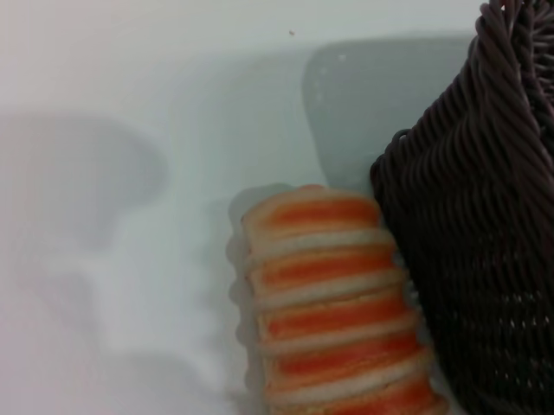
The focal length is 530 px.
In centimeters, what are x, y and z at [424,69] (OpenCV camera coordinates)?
(7.9, -7.2, 27.4)

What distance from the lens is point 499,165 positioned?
0.511 feet

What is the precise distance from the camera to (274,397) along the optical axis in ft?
0.575

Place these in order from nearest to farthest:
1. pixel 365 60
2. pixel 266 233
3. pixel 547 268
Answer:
pixel 547 268 < pixel 266 233 < pixel 365 60

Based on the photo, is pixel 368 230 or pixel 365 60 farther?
pixel 365 60

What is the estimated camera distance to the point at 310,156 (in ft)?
0.743

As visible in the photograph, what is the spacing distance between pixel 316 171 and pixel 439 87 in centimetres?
9.5

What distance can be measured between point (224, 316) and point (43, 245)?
0.065m

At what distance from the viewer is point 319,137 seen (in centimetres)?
23.2

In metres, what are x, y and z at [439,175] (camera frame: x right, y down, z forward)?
(0.059, -0.012, 0.185)

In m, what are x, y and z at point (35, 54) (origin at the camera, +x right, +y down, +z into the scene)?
(-0.083, -0.055, 0.188)

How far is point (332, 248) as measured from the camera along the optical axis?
184 mm

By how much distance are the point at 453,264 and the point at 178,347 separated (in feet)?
0.327

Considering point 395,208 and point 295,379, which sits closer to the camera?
point 295,379

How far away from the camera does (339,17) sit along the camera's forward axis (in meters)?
0.259

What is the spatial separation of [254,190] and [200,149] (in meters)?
0.027

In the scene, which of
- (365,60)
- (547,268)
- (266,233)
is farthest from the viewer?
(365,60)

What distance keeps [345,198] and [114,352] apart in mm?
96

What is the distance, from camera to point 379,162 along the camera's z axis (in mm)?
227

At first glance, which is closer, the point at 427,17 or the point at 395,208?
the point at 395,208

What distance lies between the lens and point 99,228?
179mm

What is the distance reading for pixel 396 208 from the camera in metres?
0.211

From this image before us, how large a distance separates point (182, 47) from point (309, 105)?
60 mm
